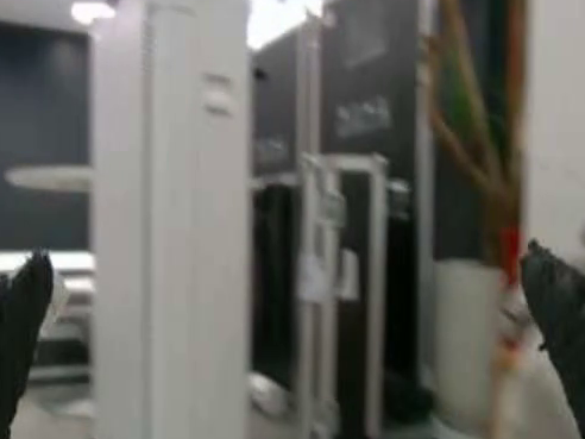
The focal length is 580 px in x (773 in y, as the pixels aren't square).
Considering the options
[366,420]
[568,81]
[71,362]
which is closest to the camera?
[568,81]

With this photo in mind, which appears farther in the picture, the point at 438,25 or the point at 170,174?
the point at 438,25

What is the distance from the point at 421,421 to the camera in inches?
82.19

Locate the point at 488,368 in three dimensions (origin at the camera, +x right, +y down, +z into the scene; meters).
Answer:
(0.550, 0.319, 1.672)

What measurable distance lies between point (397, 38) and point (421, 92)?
0.191m

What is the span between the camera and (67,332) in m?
2.490

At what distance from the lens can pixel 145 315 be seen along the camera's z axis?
4.402ft

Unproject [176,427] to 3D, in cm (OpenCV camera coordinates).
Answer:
(-28.1, 37.7, 135.5)

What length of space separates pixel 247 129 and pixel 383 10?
3.090 feet

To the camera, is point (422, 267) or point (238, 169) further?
point (422, 267)

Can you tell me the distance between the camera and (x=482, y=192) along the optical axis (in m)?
1.884

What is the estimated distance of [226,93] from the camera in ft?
4.773

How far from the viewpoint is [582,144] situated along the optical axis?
1.295 meters

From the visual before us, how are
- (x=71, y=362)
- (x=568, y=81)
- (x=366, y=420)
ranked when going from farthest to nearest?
(x=71, y=362) → (x=366, y=420) → (x=568, y=81)

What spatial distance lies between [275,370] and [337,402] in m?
0.734

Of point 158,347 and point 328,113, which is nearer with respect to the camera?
point 158,347

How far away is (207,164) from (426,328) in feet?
3.271

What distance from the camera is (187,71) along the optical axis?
1396mm

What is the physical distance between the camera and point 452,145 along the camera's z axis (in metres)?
1.892

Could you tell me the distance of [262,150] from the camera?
296.7cm

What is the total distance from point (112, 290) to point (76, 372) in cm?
113.7

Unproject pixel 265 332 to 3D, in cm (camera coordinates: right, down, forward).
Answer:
(-12.0, 36.7, 247.4)

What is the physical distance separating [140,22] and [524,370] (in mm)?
1053
